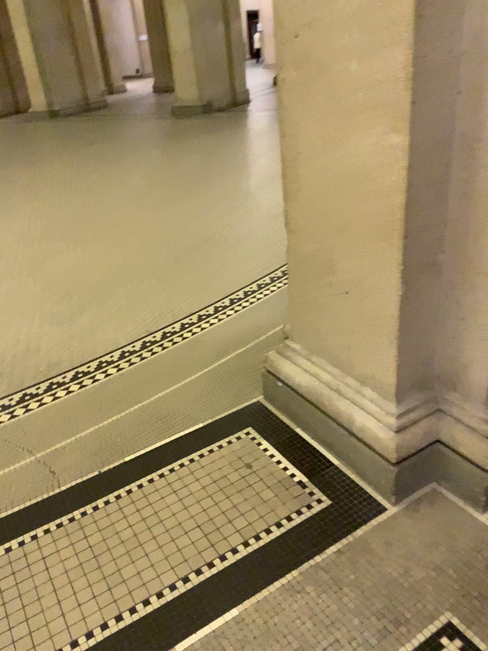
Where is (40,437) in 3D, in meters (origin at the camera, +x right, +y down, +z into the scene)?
(-0.80, 0.47, 2.14)

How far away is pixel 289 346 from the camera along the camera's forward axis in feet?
6.95

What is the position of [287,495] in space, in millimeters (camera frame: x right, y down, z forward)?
(144, 575, 1746)

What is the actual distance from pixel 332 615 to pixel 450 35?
1.45m

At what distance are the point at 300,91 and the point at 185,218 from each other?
3.19 meters

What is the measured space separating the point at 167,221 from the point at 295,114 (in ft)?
10.3

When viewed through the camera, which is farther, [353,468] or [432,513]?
[353,468]

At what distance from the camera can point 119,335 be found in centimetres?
286

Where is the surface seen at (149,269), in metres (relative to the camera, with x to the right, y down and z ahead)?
(-0.64, -0.33, 3.69)

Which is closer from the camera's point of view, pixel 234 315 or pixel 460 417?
pixel 460 417

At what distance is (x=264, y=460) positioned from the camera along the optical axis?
1.91 m

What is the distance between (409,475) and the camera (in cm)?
168

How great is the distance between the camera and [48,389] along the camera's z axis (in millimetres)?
2439

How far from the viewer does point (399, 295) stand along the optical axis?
151 cm

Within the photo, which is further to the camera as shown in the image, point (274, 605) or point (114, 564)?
point (114, 564)

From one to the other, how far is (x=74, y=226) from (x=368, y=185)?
3.83 meters

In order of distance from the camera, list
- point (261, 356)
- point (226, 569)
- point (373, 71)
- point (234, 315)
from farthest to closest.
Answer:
point (234, 315) → point (261, 356) → point (226, 569) → point (373, 71)

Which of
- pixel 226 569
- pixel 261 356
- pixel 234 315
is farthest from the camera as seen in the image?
pixel 234 315

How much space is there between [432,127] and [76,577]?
5.11 feet

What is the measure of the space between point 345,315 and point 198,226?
2.89m

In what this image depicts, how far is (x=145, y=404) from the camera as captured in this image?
2.28 m

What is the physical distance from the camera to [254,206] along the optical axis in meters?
4.83

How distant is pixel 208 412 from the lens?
219 cm
